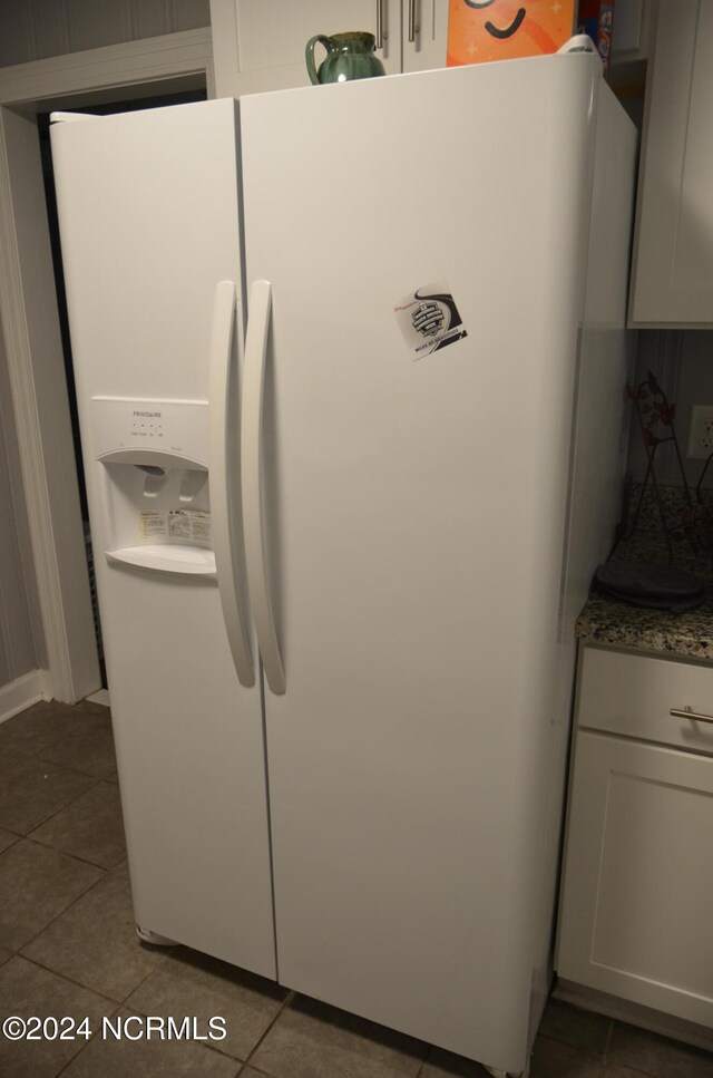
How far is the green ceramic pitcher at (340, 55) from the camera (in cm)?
133.1
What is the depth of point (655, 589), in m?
1.552
